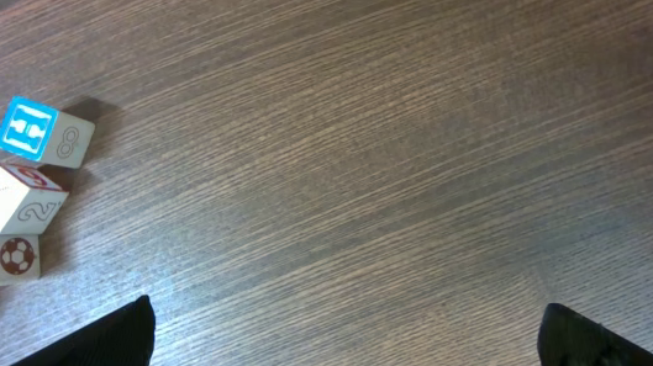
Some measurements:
(1) Check whether the distance from the camera to the surface at 433,252 is below 0.52 metres.
Solution: yes
(2) Need depth of the surface at 530,343 from the camera. Answer in a sentence.
Solution: Measured from the camera, the surface at 530,343 is 0.21 metres away.
(3) farther from camera: the surface at 8,36 or the surface at 549,17? Answer in a sentence.
Solution: From the camera's viewpoint, the farther of the surface at 8,36 and the surface at 549,17 is the surface at 8,36.
(4) Estimate depth: the surface at 87,189. Use a full sentence.
Solution: The distance between the camera and the surface at 87,189 comes out to 0.25 metres.
(5) How far away from the viewer does the surface at 616,309 sit? Tell me briefly.
Solution: The depth of the surface at 616,309 is 0.20 metres.
(6) Depth to the surface at 452,325, please. Tell me briefly.
Solution: The depth of the surface at 452,325 is 0.21 metres.
